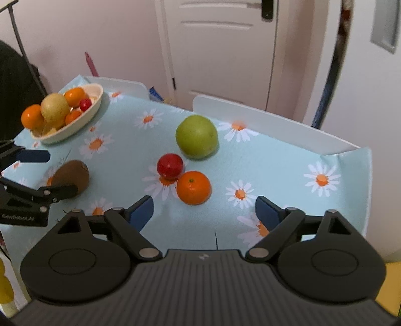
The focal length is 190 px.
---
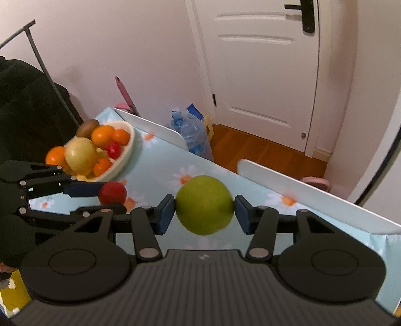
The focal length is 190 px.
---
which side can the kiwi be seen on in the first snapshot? left
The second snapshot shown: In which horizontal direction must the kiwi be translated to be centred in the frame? right
